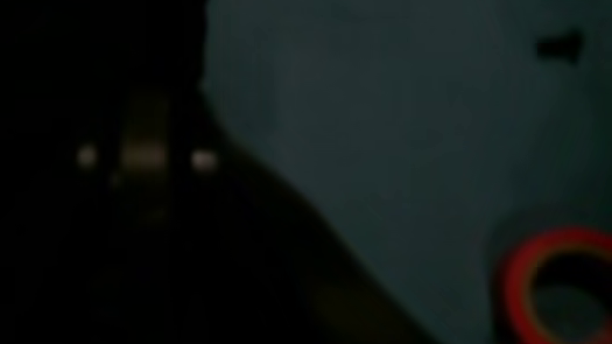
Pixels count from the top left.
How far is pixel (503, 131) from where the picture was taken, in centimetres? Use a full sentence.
From the lens, pixel (503, 131) is about 26.1 centimetres away.

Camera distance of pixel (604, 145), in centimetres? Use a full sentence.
The z-distance from the camera to pixel (604, 145) is 26.4 centimetres.

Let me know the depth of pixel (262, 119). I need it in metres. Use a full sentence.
Pixel (262, 119) sits 0.252 metres from the camera.

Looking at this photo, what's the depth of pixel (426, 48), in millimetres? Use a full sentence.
Measured from the camera, pixel (426, 48) is 266 millimetres away.

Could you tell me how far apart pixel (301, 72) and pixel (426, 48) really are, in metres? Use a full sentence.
Measured point to point, pixel (301, 72) and pixel (426, 48) are 0.049 metres apart.

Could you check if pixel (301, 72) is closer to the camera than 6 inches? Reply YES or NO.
NO

